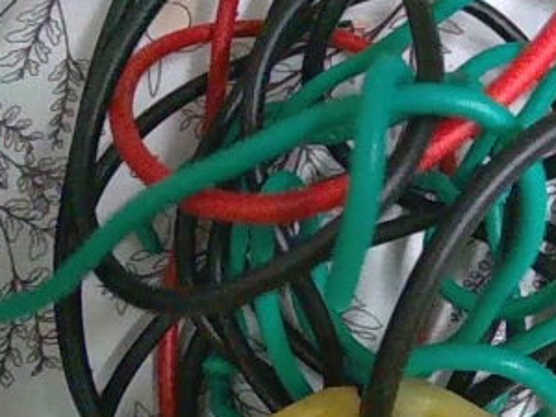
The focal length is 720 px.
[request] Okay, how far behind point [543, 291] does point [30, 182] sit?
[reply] 0.039 meters
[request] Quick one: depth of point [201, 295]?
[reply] 0.086 meters
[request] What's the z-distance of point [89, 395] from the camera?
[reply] 0.118 meters
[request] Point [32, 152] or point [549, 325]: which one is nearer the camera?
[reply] point [549, 325]
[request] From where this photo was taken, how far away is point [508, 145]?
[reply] 0.067 meters
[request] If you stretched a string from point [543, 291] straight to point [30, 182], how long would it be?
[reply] 0.091 meters
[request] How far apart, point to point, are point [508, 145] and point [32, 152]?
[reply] 0.096 meters
